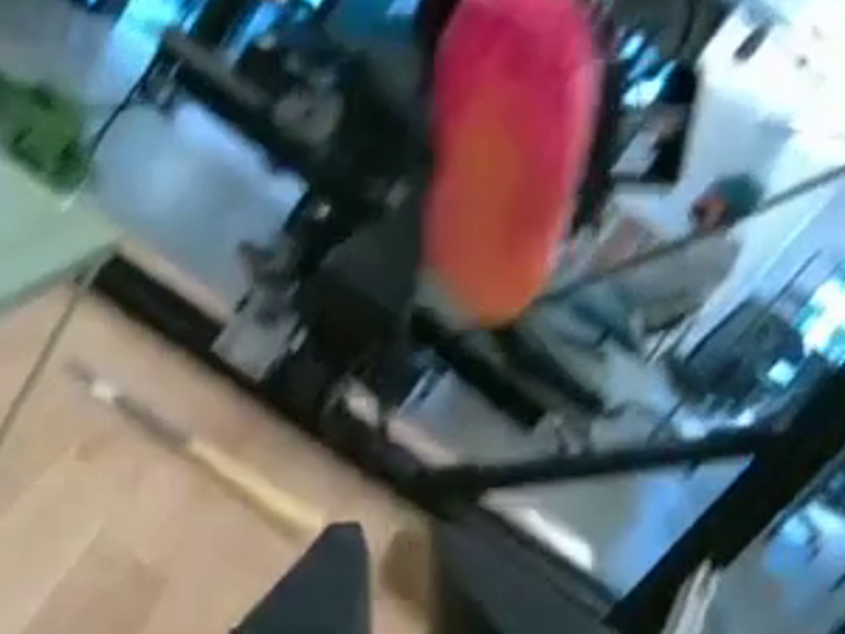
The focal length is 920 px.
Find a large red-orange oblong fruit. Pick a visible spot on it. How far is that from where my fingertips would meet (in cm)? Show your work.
Where the fingertips would meet: at (390, 554), depth: about 11.0 cm
Large red-orange oblong fruit: at (514, 80), depth: about 28.7 cm
Ahead = object depth - fingertip depth = 28.7 - 11.0 = 17.7 cm
Right of the fingertips: about 5.6 cm
Down from the fingertips: about -11.8 cm
Straight-line distance = sqrt(ahead^2 + right^2 + down^2) = sqrt(17.7^2 + 5.6^2 + (-11.8)^2) = 22.0 cm
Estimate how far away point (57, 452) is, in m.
0.553
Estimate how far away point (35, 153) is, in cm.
62.7
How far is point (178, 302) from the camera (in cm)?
81.7
